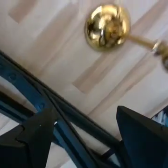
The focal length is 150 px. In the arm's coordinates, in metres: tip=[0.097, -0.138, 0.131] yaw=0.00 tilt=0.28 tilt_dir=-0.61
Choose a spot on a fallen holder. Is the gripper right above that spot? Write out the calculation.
Fallen holder: at (141, 39)
Going straight down, the gripper lands at: (63, 65)
Gap right in the picture ≈ 0.101 m
Gap up in the picture ≈ 0.027 m
Picture right, in the arm's axes = (cos(yaw), sin(yaw)) = (cos(0.00), sin(0.00)) = (1.000, 0.000)
Picture up, in the arm's axes = (-sin(yaw), cos(yaw)) = (0.000, 1.000)
Move = gap right · picture right + gap up · picture up = 0.101 · (1.000, 0.000) + 0.027 · (0.000, 1.000) = (0.101, 0.027) m
Target = tip + move = (0.097, -0.138) + (0.101, 0.027) = (0.198, -0.111) m
Length of the move = √(0.101² + 0.027²) = 0.105 m
Lined up (within 0.02 m)? 0.105 ≥ 0.02, so no
